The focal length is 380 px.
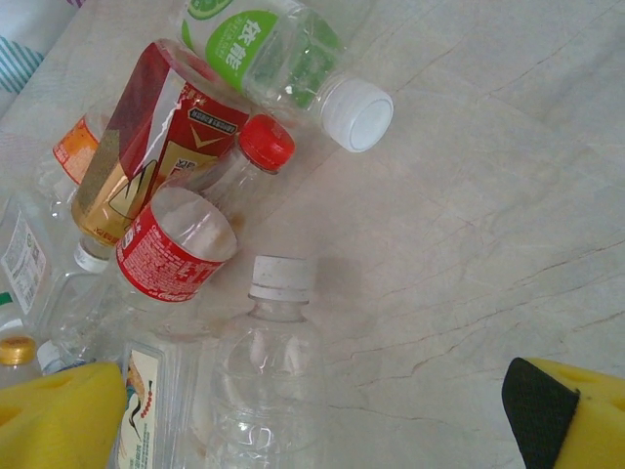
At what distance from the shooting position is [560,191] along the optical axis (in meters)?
0.165

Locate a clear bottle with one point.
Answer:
(273, 370)

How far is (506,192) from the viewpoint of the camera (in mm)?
177

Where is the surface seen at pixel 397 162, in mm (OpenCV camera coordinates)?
(49, -40, 208)

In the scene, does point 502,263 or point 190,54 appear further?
point 190,54

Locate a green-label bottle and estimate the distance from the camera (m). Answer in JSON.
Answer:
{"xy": [273, 50], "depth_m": 0.191}

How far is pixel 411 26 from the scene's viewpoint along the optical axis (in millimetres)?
209

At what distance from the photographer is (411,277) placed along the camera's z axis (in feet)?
0.651

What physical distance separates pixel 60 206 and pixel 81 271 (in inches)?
2.29

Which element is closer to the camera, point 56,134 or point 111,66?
point 111,66

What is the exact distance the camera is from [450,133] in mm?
193

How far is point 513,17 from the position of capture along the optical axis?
0.181m

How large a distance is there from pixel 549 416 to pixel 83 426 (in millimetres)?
95

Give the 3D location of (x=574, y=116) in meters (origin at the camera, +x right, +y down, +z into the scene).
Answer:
(0.115, -0.051, 0.164)

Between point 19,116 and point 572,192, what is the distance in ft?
2.064

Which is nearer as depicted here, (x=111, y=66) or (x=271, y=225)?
(x=271, y=225)

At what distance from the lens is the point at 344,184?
22.5cm

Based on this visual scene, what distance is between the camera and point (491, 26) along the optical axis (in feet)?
0.609

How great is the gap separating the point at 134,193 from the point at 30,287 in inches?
6.71
